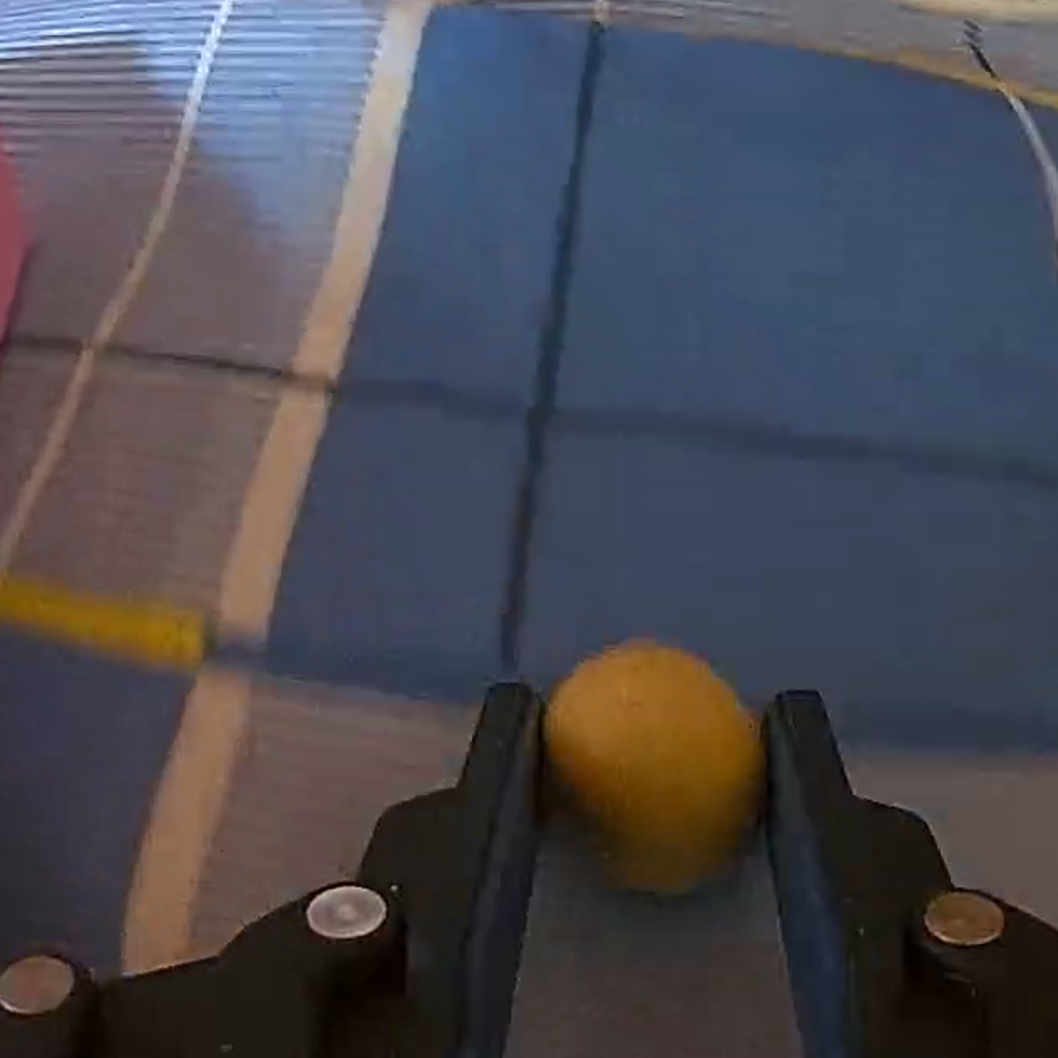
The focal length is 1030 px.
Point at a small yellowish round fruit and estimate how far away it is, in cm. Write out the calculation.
Location: (652, 744)
Edge pixels: (577, 809), (747, 715)
Apparent size = √((747 − 577)² + (809 − 715)²) = 194 px
Real size ≈ 2.1 cm
Depth = focal length × real size / apparent size = 1030 × 2.1 / 194 = 11.1 cm
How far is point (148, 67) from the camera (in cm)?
18.2
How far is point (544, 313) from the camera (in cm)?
16.8
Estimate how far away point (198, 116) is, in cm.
18.1
